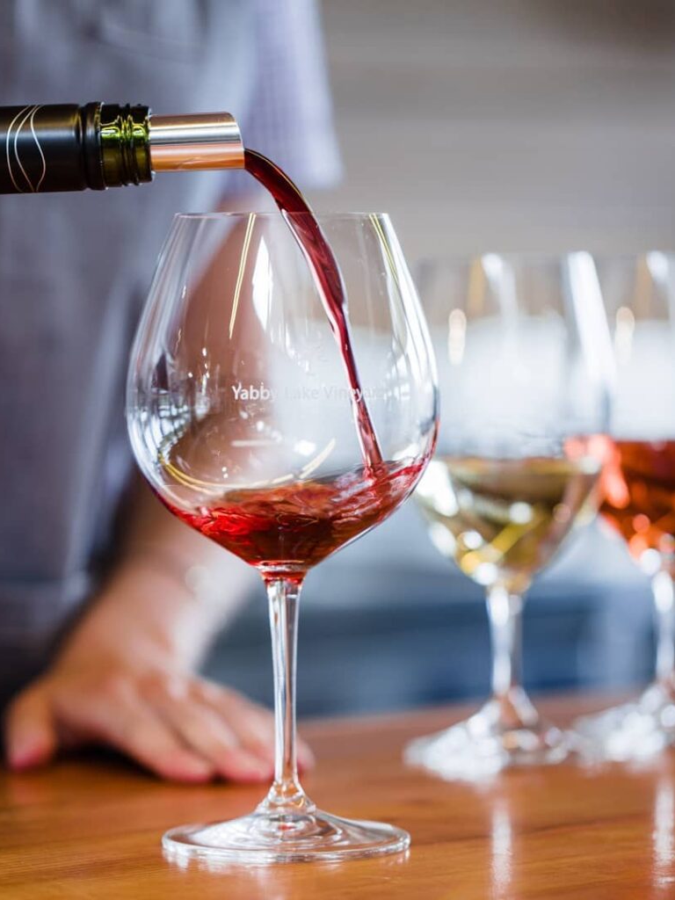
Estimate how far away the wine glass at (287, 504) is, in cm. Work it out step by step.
Edges: (279, 215), (279, 862)
True size ≈ 21.9 cm
Size in the image = 862 − 215 = 647 px
Focal length ≈ 2710 px
Depth = focal length × true size / size in the image = 2710 × 21.9 / 647 = 91.7 cm
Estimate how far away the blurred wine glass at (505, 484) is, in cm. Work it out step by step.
Edges: (511, 255), (491, 779)
True size ≈ 22.6 cm
Size in the image = √((511 − 491)² + (779 − 255)²) = 524 px
Depth = focal length × true size / size in the image = 2710 × 22.6 / 524 = 116.9 cm
